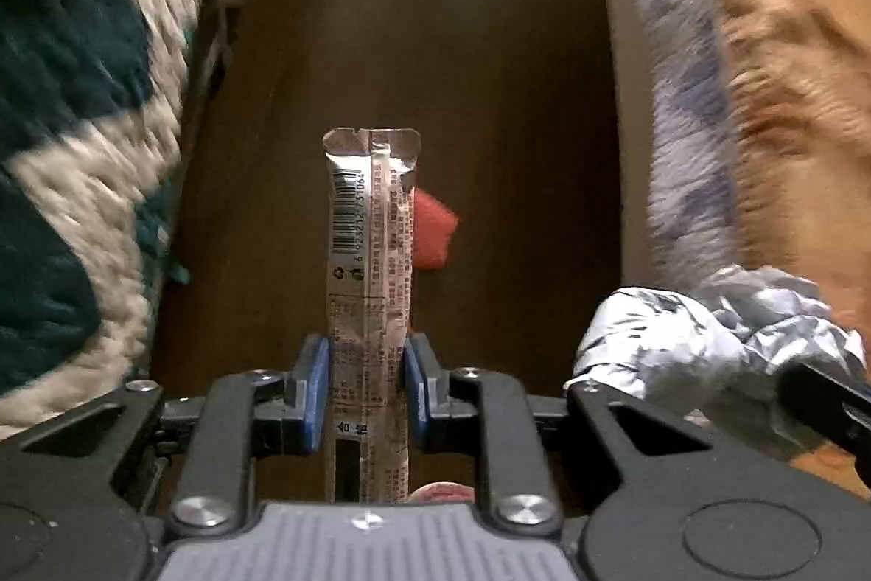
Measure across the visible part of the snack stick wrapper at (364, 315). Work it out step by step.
Actual span ≈ 2.2 cm
Edge pixels: (328, 315), (408, 315)
Apparent span = 408 - 328 = 80 px
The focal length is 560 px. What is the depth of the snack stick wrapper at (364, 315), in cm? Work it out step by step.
Distance = focal length * actual span / apparent span = 560 * 2.2 / 80 = 15.4 cm
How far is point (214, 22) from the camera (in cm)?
55.7
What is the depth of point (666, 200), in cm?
48.0
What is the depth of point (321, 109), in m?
0.715
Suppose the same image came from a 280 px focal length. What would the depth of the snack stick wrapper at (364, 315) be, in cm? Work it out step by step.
Distance = focal length * actual span / apparent span = 280 * 2.2 / 80 = 7.7 cm
